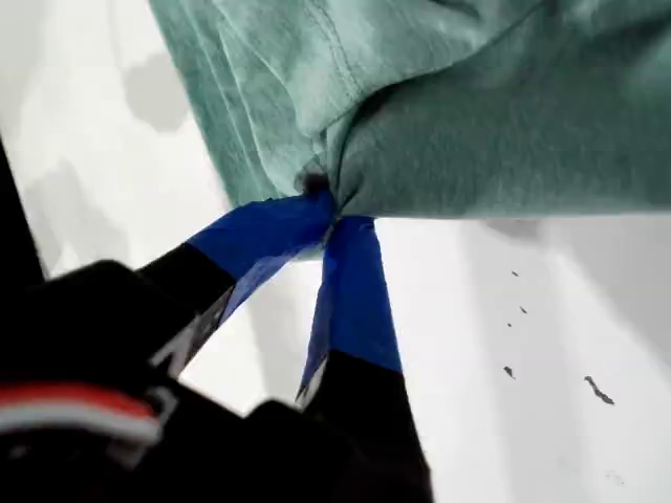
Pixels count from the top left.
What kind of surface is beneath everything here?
A white, marked surface
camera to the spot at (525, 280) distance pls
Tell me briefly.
Measured from the camera, the spot at (525, 280) is 203mm away.
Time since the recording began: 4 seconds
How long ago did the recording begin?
The recording began 4 seconds ago.
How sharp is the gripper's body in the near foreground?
It is dark and out of focus.
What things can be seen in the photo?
Green fabric and a gripper with blue-tipped fingers
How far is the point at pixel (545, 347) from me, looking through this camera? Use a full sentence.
In camera coordinates, the point at pixel (545, 347) has a depth of 207mm.
